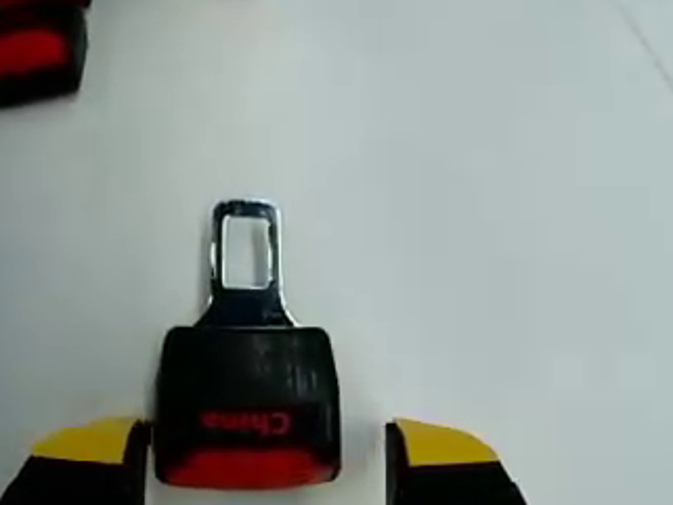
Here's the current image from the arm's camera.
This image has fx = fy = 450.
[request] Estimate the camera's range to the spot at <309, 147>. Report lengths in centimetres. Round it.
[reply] I'd say 17 cm.
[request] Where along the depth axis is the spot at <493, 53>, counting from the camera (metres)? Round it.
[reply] Depth: 0.23 m.
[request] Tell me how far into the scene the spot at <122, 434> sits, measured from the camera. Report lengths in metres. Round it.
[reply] 0.09 m from the camera.
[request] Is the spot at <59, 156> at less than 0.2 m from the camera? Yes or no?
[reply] Yes
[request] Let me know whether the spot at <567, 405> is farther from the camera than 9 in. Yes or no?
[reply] No
